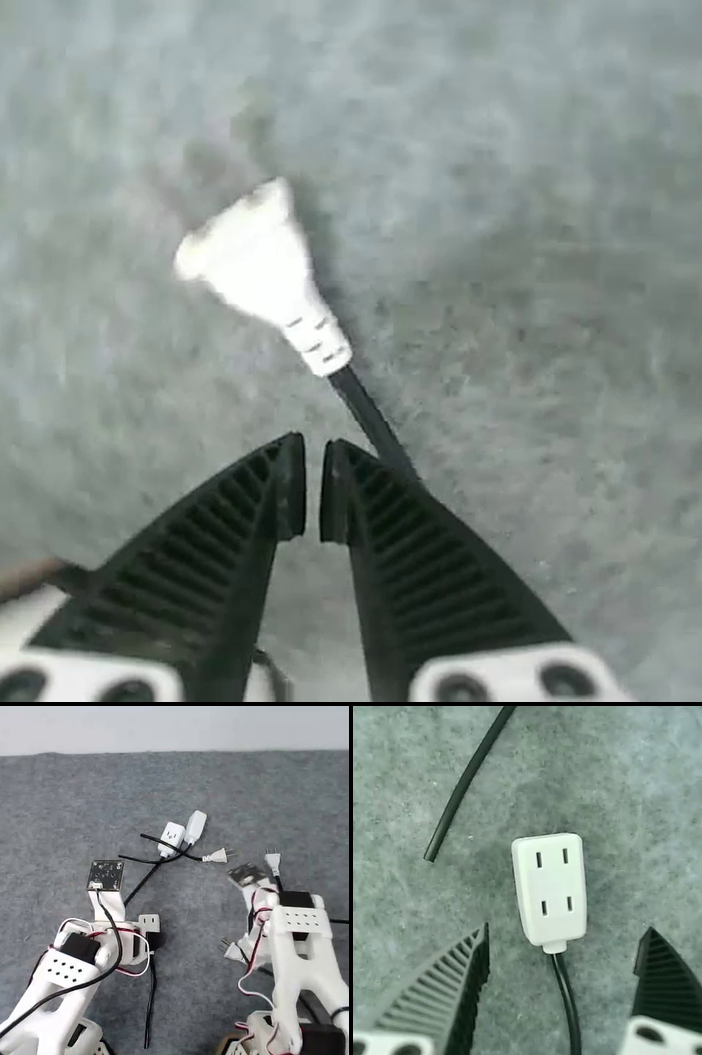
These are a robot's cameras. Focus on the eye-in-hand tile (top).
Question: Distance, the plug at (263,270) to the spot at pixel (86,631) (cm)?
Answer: 6.8 centimetres

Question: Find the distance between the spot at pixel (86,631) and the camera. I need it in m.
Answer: 0.080 metres

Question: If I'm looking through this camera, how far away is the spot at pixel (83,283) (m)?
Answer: 0.140 metres

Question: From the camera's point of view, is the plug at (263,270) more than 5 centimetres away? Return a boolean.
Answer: true

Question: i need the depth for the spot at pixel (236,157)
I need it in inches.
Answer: 4.9 inches

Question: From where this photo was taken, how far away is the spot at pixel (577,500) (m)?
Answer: 0.160 metres

